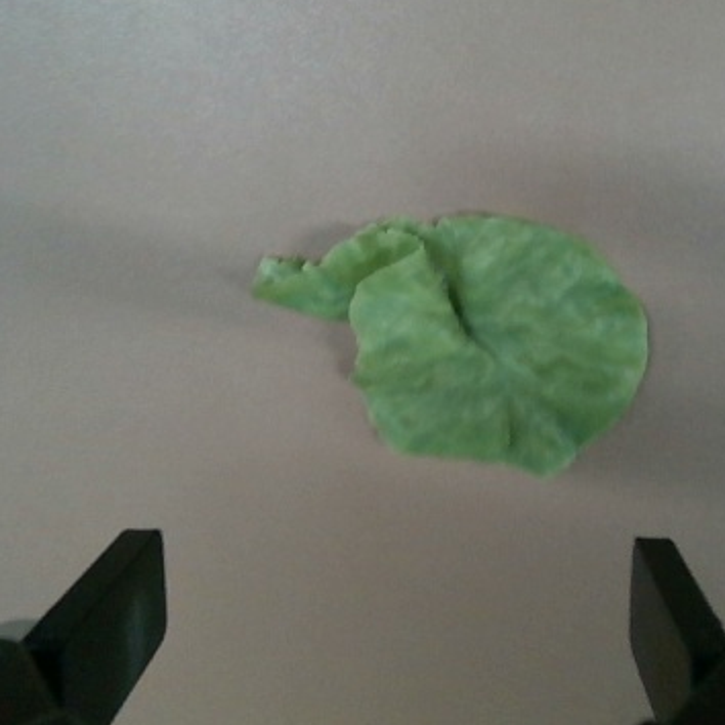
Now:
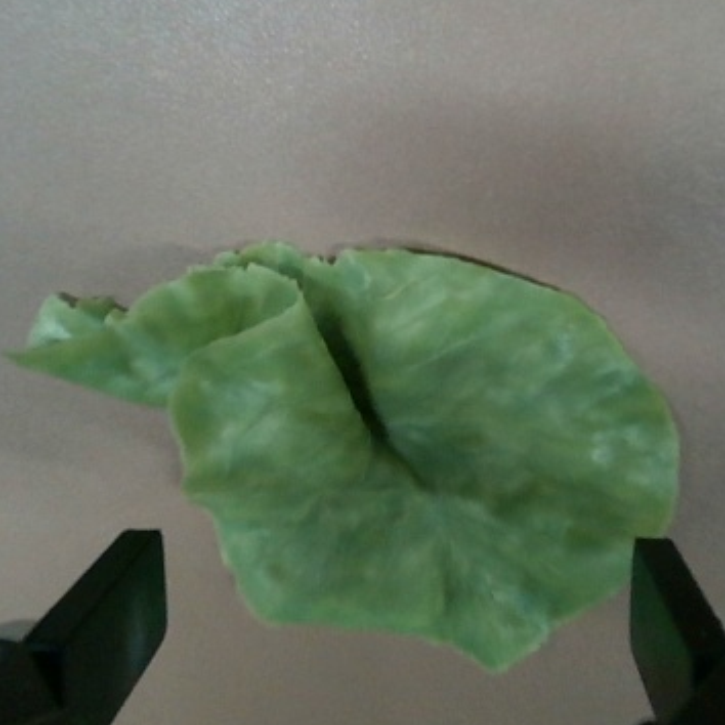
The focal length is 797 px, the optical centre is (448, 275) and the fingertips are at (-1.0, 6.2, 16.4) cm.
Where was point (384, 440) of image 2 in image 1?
[470, 330]
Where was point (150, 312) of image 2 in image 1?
[334, 260]
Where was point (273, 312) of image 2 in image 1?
[404, 254]
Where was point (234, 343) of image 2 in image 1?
[384, 273]
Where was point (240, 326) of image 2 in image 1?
[386, 263]
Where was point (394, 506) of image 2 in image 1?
[478, 373]
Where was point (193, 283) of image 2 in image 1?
[358, 241]
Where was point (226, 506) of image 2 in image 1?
[374, 382]
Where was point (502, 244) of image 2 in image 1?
[535, 209]
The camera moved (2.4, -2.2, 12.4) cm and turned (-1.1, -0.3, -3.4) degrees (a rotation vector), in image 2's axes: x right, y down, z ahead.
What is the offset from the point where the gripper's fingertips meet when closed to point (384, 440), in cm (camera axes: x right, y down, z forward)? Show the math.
Same point in image 1: (470, 330)
Lens distortion: small
With the camera's turn undone = (470, 330) rotated by (1.1, 0.3, 3.4) degrees = (471, 316)
Parallax in y = 316 - 440 = -124 px
Pixels from centre = 316 - 275 = 41 px
Depth = (focal length * move down - pixels from centre * move ahead) / parallax = (797 * (-2.2) - 41 * 12.4) / (-124) = (-1753.4 - 508.4) / (-124) = -2261.8 / (-124) = 18.2 cm
Right of the camera = (x - centre x) * depth / focal length = (384 - 448) * 18.2 / 797 = -1.5 cm
Down from the camera = (y - centre y) * depth / focal length = (440 - 275) * 18.2 / 797 = 3.8 cm
Offset = (right, down, depth) - fingertips = (-1.5, 3.8, 18.2) - (-1.0, 6.2, 16.4) = (-0.5, -2.4, 1.8) cm
Between the fingers? no
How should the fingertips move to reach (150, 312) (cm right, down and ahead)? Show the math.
Same point in image 1: (334, 260)
Lens distortion: small
With the camera's turn undone = (334, 260) rotated by (1.1, 0.3, 3.4) degrees = (340, 238)
Parallax in x = 340 - 150 = 190 px
Pixels from centre = 340 - 448 = -108 px
Depth = (focal length * move right - pixels from centre * move ahead) / parallax = (797 * 2.4 - (-108) * 12.4) / 190 = (1912.8 - (-1339.2)) / 190 = 3252 / 190 = 17.1 cm
Right of the camera = (x - centre x) * depth / focal length = (150 - 448) * 17.1 / 797 = -6.4 cm
Down from the camera = (y - centre y) * depth / focal length = (312 - 275) * 17.1 / 797 = 0.8 cm
Offset = (right, down, depth) - fingertips = (-6.4, 0.8, 17.1) - (-1.0, 6.2, 16.4) = (-5.4, -5.4, 0.7) cm
Between the fingers? no
